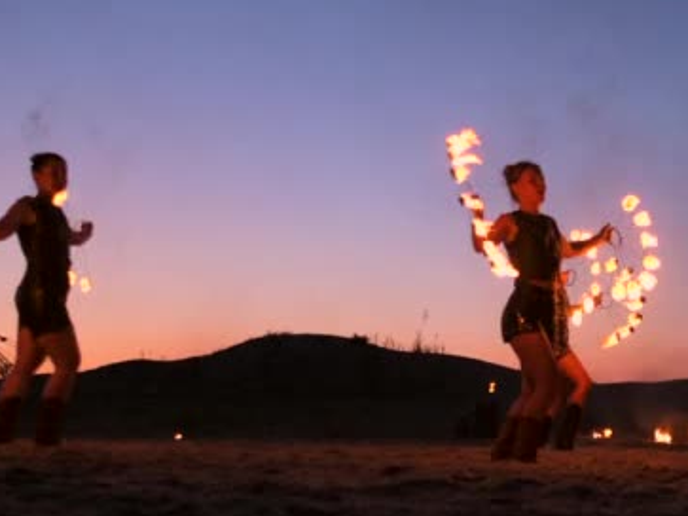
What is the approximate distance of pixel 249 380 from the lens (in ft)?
79.1

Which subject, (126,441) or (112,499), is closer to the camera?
(112,499)

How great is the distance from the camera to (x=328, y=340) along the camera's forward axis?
2676 centimetres

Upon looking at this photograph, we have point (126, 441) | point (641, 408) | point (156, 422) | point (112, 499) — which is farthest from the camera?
point (641, 408)

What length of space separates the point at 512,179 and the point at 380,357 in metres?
14.2

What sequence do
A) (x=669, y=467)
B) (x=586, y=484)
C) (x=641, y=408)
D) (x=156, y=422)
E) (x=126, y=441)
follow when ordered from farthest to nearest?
(x=641, y=408)
(x=156, y=422)
(x=126, y=441)
(x=669, y=467)
(x=586, y=484)

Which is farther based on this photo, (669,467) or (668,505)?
(669,467)

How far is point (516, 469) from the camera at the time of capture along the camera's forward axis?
29.5ft

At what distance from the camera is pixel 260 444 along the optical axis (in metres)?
11.6

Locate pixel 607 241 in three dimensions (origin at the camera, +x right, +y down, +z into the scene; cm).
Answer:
(224, -14, 1181)

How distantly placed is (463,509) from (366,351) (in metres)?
19.0

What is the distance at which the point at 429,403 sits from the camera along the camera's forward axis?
21.6 m

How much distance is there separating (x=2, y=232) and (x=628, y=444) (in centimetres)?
648

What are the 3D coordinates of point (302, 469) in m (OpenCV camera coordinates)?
(-0.25, 1.26, 8.31)

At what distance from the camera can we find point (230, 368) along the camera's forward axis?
25183 mm

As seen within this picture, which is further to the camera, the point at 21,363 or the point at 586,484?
the point at 21,363

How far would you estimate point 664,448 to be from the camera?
1293cm

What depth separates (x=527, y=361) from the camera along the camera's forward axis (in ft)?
34.5

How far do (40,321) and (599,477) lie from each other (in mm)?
4472

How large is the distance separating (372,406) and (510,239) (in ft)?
33.0

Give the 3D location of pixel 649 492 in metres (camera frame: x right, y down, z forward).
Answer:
(1.65, 1.27, 7.51)

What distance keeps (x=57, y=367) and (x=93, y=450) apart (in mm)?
1075

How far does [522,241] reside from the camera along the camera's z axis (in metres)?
10.8
